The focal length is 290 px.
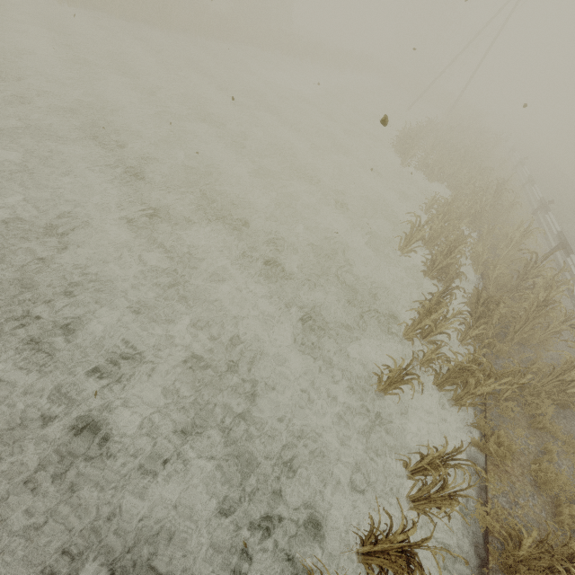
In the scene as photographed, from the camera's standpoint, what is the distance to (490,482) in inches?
208

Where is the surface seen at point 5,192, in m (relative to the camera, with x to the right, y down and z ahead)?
(-6.62, -2.23, 6.76)

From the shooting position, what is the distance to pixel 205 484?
14.1ft

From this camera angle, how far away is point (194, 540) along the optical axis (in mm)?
3848

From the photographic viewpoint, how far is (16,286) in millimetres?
5379

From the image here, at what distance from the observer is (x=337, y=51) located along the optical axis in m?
32.1

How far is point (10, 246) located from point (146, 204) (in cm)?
320

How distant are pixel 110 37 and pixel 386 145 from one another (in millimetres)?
18006

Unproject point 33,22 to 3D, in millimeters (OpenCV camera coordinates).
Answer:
(-12939, -13488, 14656)

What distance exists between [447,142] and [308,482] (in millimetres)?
21727

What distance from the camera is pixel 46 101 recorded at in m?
9.99

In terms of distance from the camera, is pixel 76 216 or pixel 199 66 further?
pixel 199 66

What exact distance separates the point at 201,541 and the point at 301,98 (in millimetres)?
24266

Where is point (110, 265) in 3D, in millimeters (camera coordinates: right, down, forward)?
(-3910, -487, 6367)

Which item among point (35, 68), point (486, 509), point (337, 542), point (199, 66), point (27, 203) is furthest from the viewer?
point (199, 66)

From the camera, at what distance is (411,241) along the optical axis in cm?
943

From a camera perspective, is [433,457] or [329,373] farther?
[329,373]

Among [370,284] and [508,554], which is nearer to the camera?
[508,554]

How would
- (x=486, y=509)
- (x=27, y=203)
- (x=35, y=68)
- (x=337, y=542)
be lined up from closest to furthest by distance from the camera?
(x=337, y=542) < (x=486, y=509) < (x=27, y=203) < (x=35, y=68)

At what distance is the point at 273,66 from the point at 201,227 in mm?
23869

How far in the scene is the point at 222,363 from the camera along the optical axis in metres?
5.66
